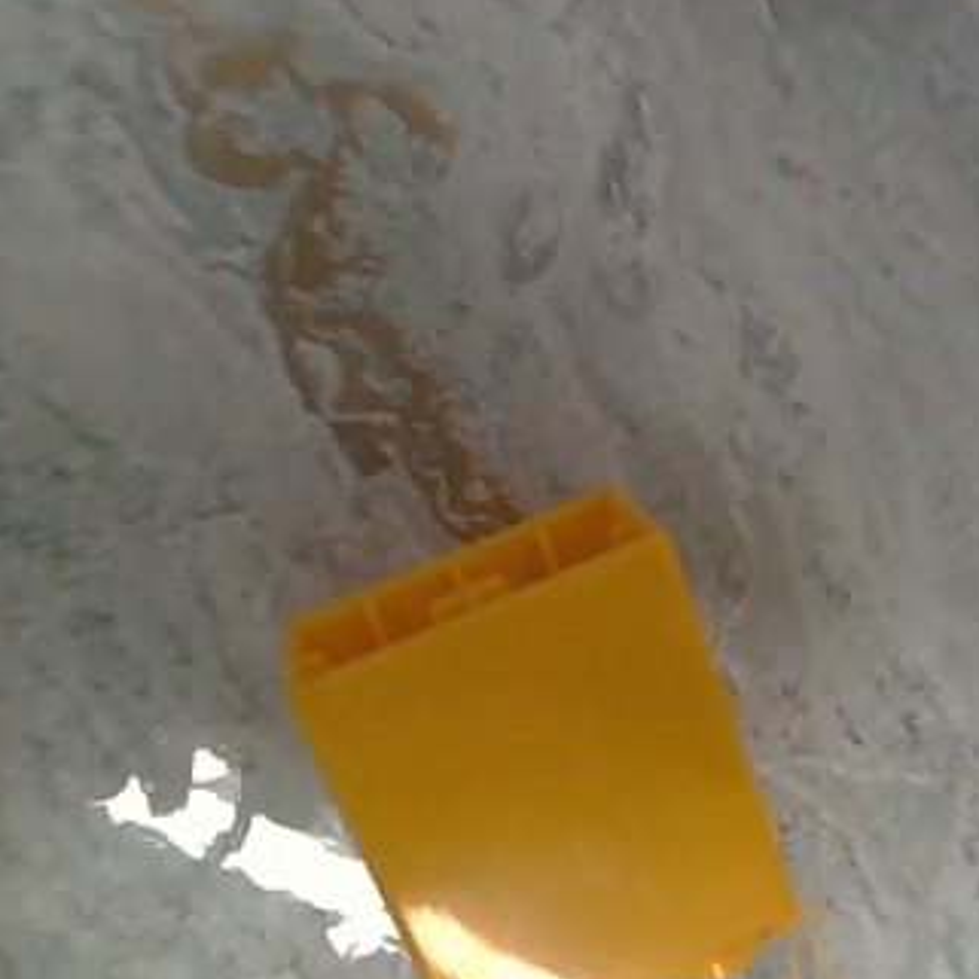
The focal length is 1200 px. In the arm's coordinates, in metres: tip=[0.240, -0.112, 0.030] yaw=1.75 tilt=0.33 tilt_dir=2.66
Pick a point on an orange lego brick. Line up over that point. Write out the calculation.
Orange lego brick: at (516, 724)
Where the gripper would land: (488, 893)
Error right in the picture ≈ 0.002 m
Error up in the picture ≈ 0.014 m
Picture right, in the arm's axes = (cos(yaw), sin(yaw)) = (cos(1.75), sin(1.75)) = (-0.178, 0.984)
Picture up, in the arm's axes = (-sin(yaw), cos(yaw)) = (-0.984, -0.178)
Move = error right * picture right + error up * picture up = 0.002 * (-0.178, 0.984) + 0.014 * (-0.984, -0.178) = (-0.014, -0.001) m
Target = tip + move = (0.240, -0.112) + (-0.014, -0.001) = (0.226, -0.113) m
Distance to move = sqrt((-0.014)^2 + (-0.001)^2) = 0.014 m
Lined up already (within 0.02 m)? 0.014 < 0.02, so yes
